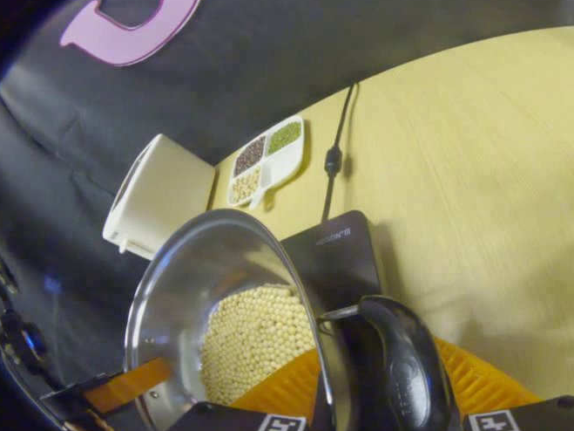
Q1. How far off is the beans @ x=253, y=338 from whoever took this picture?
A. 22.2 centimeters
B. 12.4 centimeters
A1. A

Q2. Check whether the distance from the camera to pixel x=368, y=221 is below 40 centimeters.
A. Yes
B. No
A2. A

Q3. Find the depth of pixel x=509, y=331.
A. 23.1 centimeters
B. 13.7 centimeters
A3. B

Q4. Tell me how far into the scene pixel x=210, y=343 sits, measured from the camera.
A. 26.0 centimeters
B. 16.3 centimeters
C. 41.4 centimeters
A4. A

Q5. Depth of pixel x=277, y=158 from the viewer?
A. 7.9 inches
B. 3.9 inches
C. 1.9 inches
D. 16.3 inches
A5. D

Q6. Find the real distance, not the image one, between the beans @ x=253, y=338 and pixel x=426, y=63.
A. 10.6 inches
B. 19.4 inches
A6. B

